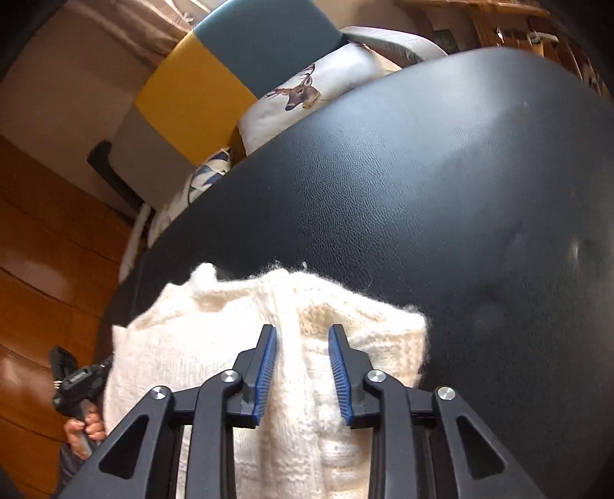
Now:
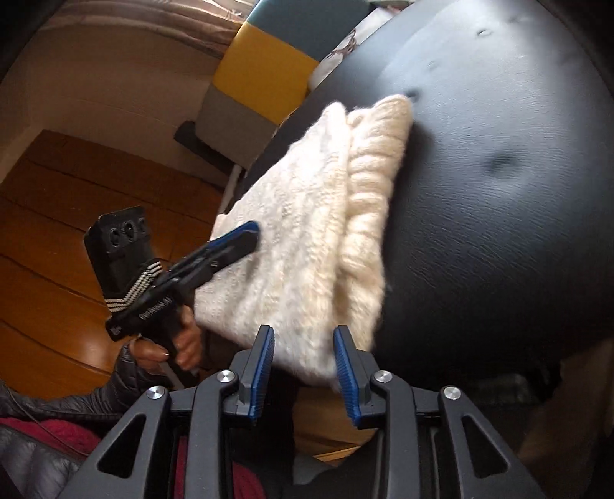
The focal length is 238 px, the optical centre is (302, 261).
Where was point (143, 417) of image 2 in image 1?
on the gripper
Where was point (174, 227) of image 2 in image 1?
[78, 264]
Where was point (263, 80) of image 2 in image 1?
[189, 109]
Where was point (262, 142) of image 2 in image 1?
[176, 184]
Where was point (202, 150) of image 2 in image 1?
[112, 180]
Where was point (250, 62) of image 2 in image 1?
[180, 85]
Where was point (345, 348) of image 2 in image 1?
on the gripper
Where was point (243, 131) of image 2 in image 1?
[157, 167]
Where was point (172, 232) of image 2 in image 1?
[77, 271]
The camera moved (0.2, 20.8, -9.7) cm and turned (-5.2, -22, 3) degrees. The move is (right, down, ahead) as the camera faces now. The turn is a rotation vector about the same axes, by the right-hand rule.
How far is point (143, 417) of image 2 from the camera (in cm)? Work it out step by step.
In image 1: it moves with the camera, so can't triangulate
Depth by eye ≈ 5.5 cm
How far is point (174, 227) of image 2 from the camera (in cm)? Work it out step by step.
In image 1: (78, 264)
Lens distortion: too large to triangulate
Depth by eye ≈ 143.2 cm
